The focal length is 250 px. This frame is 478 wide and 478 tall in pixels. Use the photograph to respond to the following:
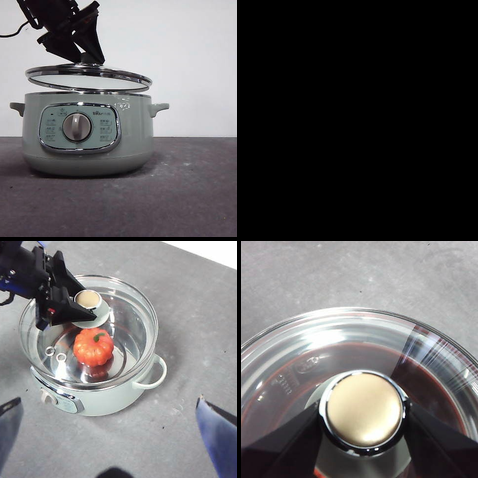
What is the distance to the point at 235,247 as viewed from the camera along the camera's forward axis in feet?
2.226

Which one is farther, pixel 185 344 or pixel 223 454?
pixel 185 344

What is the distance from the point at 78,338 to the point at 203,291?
401 mm

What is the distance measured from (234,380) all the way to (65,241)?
669mm

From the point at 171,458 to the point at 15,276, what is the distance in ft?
1.323

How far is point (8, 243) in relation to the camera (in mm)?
309

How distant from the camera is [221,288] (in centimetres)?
69.5

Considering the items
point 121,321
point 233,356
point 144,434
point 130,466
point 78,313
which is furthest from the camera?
point 233,356

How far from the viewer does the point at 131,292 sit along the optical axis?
1.555ft

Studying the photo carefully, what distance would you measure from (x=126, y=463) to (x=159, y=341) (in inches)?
11.38

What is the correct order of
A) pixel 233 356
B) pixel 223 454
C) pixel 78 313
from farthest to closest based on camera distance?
pixel 233 356 > pixel 78 313 > pixel 223 454

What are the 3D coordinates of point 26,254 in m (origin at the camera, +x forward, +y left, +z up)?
(0.340, 0.128, 0.146)

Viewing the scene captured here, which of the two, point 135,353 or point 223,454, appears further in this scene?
point 135,353

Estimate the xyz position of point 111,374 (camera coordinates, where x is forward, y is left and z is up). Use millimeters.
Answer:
(528, 15, -32)

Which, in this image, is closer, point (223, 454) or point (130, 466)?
point (223, 454)

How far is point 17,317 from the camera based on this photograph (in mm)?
649

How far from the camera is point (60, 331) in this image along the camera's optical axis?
1.772ft

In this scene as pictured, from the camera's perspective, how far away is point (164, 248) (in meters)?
0.789

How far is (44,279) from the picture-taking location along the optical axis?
1.173ft

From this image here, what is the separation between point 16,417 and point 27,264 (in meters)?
0.283

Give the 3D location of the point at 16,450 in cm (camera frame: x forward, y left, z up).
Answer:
(47.5, 19.6, -17.4)

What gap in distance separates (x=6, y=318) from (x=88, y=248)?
1.152ft

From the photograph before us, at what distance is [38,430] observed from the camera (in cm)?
49.5
